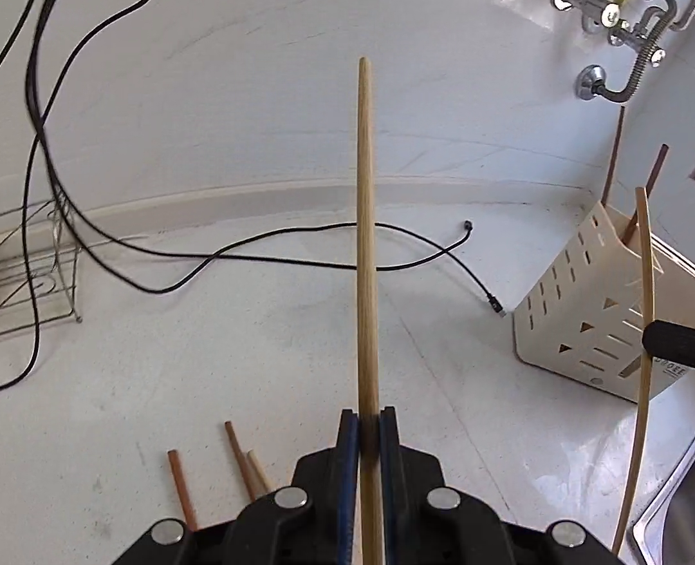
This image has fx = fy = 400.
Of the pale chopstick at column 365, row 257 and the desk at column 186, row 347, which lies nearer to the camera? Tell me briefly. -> Pretty sure it's the pale chopstick.
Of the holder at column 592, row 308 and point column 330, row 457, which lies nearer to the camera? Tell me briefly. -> Pretty sure it's point column 330, row 457.
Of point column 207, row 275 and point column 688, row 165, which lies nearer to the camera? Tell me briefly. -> Pretty sure it's point column 207, row 275.
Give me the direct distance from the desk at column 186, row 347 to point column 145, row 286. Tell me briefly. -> About 3 in apart.
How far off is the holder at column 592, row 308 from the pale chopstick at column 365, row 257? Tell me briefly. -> They're about 11 in apart.
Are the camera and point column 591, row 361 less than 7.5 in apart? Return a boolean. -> False
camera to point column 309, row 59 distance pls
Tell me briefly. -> The depth is 13 in.
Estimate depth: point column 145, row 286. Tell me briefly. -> Estimated at 13 in.
